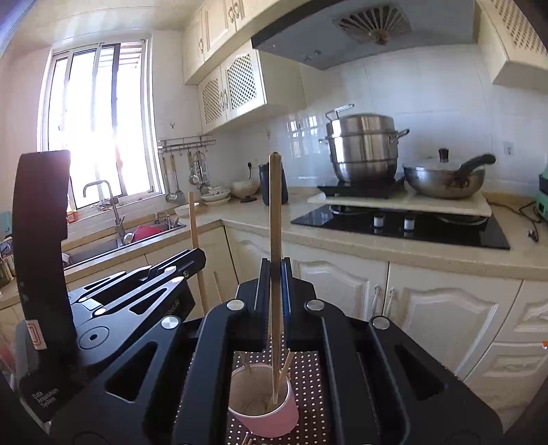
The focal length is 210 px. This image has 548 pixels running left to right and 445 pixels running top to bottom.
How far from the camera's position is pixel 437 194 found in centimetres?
49.1

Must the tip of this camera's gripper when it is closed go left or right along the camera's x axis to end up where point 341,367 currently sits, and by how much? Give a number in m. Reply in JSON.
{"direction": "right", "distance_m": 0.018}

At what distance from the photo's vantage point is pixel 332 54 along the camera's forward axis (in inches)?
32.29

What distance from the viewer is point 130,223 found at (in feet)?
3.70

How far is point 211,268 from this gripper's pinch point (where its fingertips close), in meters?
1.00

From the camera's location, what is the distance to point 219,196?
4.692ft

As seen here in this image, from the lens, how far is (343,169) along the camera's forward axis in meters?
0.74

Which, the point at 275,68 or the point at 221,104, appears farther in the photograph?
the point at 221,104

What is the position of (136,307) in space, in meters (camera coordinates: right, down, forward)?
(-0.062, 0.043, 0.072)

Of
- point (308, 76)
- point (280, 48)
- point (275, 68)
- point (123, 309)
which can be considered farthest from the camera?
point (308, 76)

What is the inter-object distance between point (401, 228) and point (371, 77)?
31.41 inches

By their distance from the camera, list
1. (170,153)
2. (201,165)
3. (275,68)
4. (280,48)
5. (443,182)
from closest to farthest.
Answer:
1. (443,182)
2. (280,48)
3. (275,68)
4. (170,153)
5. (201,165)

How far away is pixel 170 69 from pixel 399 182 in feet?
5.63

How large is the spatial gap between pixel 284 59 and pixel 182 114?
851mm

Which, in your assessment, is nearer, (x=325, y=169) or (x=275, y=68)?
(x=275, y=68)

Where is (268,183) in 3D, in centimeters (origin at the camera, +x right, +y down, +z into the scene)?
(-4.0, -14.8, 113.7)

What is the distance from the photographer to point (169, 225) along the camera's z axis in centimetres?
108.3

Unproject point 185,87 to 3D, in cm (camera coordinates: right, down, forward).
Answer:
(-71.0, -96.9, 133.9)

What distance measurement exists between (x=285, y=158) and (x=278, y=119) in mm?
279

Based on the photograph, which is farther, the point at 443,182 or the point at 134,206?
the point at 134,206

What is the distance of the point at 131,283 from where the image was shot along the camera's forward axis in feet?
0.40

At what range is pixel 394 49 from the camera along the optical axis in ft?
2.20

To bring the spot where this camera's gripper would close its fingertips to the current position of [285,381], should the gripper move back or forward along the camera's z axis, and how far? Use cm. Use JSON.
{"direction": "forward", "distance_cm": 5.5}

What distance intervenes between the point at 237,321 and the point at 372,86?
114.9cm

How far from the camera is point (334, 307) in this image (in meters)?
0.08

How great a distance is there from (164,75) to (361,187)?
5.206 ft

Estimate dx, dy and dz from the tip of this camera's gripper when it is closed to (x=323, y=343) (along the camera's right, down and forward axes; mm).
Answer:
(15, 7, -70)
